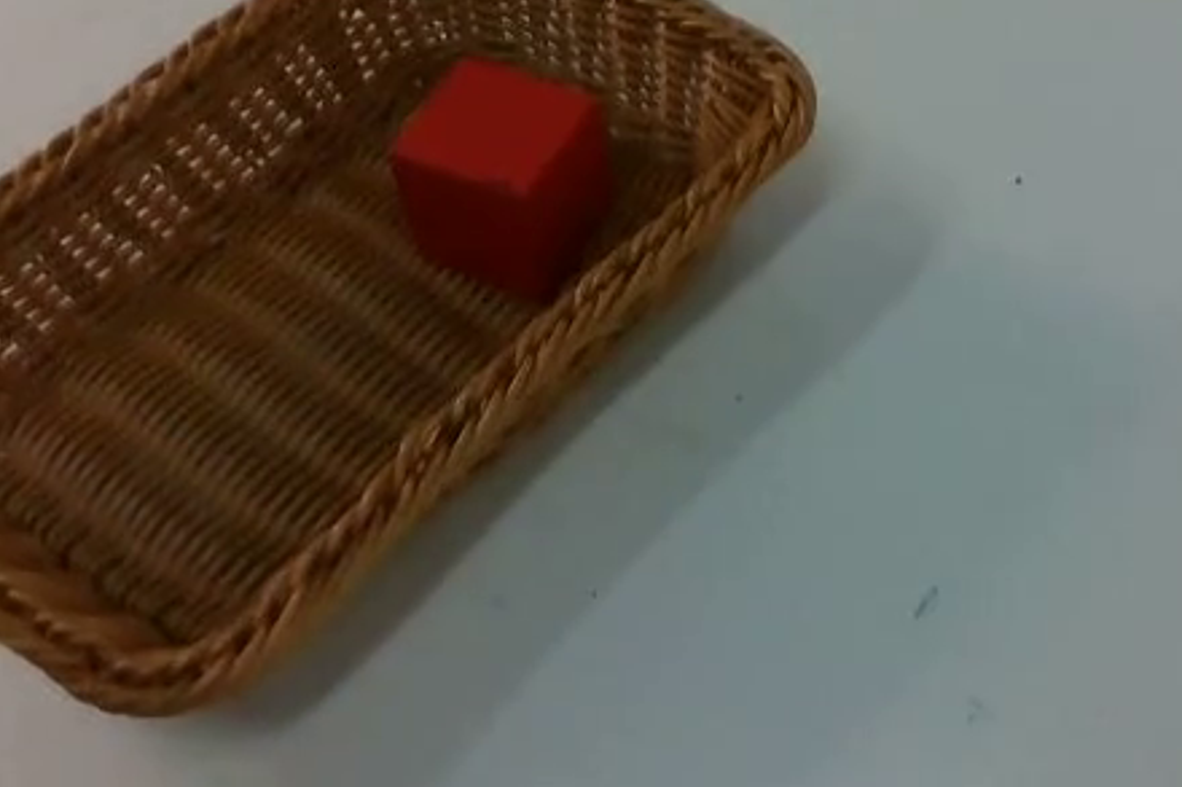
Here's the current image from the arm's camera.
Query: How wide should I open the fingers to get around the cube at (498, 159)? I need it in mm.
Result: 69 millimetres
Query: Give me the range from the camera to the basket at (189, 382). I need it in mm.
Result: 532 millimetres
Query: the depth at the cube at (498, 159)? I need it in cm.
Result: 50.5 centimetres
